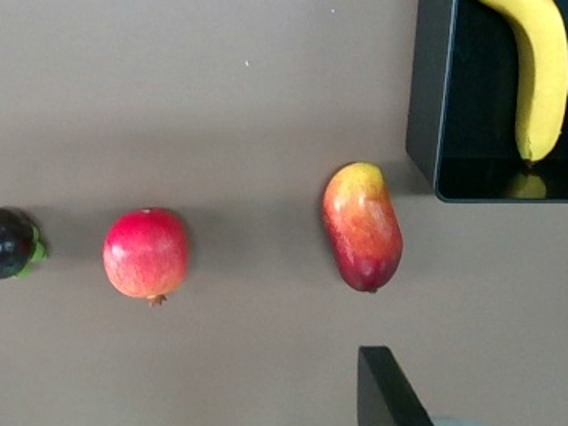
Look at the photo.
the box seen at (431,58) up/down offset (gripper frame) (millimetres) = 89 up
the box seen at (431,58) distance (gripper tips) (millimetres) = 413
